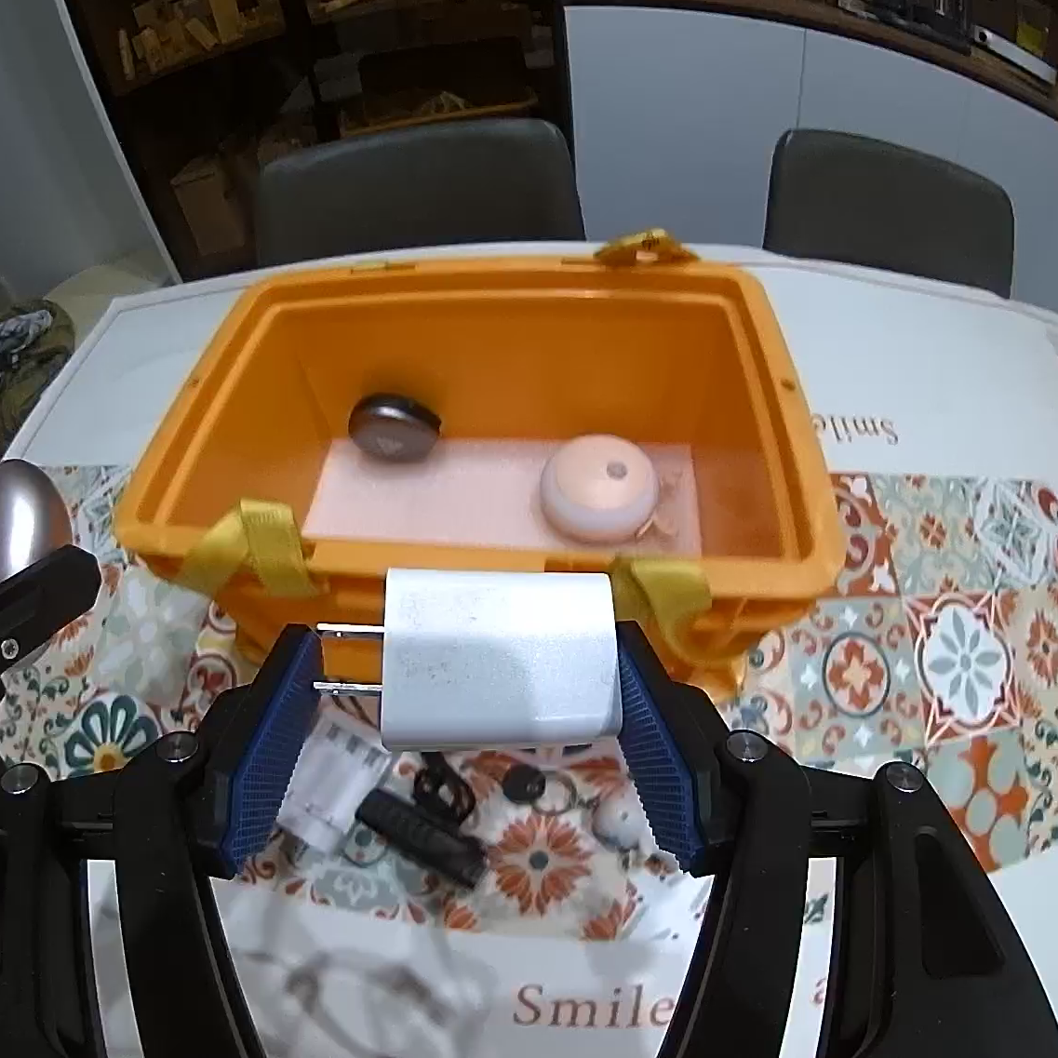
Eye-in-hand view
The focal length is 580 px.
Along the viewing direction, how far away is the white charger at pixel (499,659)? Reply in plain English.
Estimated at 10.4 centimetres.
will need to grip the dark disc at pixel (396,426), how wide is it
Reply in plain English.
I'd put it at 5.8 centimetres.
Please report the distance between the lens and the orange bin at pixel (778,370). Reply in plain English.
22.2 centimetres, roughly.
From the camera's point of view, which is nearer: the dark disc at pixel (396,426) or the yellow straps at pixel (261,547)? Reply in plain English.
Going with the yellow straps.
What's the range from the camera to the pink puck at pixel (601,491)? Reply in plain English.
The pink puck at pixel (601,491) sits about 32.0 centimetres away.
